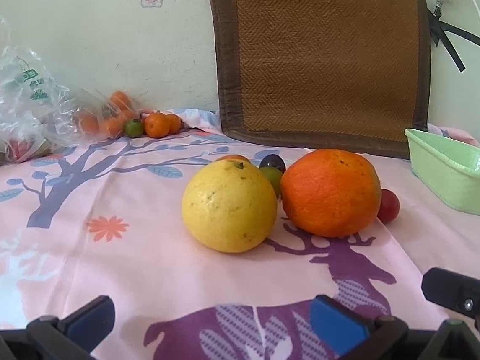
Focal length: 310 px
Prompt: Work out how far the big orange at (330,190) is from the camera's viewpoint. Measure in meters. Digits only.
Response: 0.19

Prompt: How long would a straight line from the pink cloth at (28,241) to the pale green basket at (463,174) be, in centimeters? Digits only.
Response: 41

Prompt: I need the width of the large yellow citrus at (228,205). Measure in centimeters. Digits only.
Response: 6

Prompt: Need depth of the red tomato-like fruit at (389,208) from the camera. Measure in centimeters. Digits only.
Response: 24

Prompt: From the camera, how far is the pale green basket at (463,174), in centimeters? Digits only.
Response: 25

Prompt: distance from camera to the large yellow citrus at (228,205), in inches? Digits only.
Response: 7

